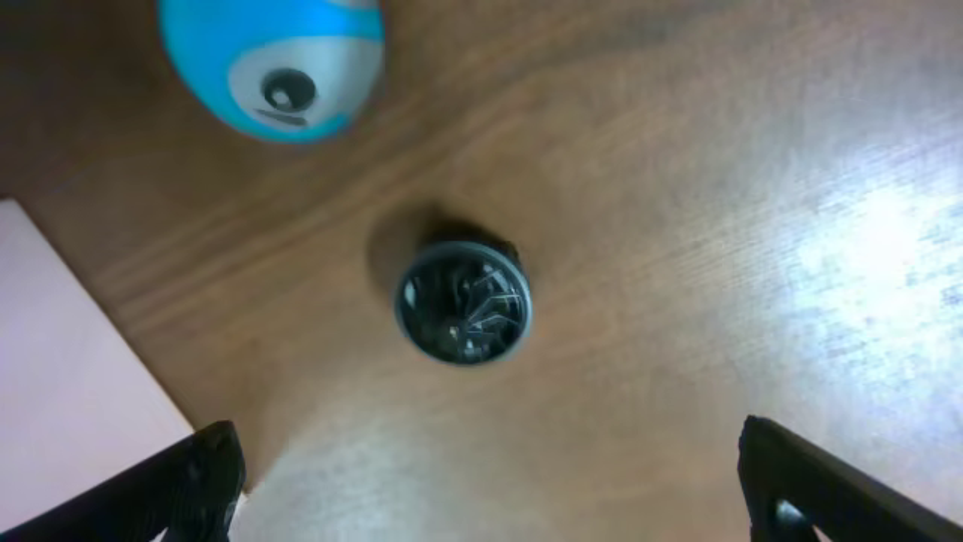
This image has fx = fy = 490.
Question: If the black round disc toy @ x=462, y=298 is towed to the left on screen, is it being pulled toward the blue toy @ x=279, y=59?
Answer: Yes

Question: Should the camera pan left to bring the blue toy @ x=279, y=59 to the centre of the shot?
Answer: Yes

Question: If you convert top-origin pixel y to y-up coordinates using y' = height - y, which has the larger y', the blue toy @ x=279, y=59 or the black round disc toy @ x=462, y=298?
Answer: The blue toy

